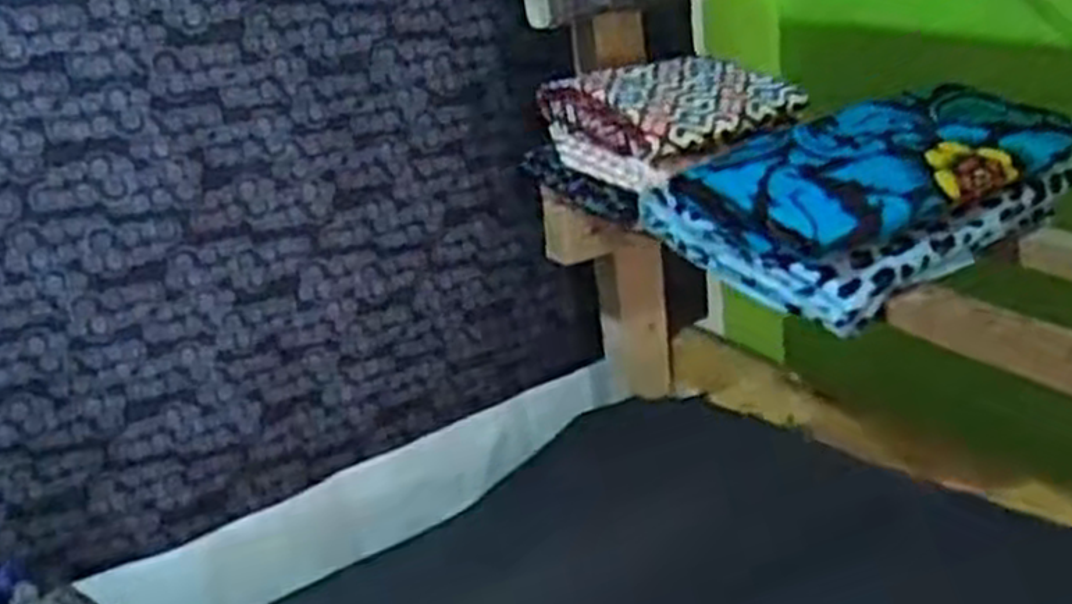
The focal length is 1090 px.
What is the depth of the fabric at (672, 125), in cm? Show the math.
Edge pixels: (552, 144), (807, 93)
Physical span ≈ 22.2 cm
Span in pixels = √((807 - 552)² + (144 - 93)²) = 260 px
Depth = focal length · physical span / span in pixels = 1090 · 22.2 / 260 = 93.1 cm
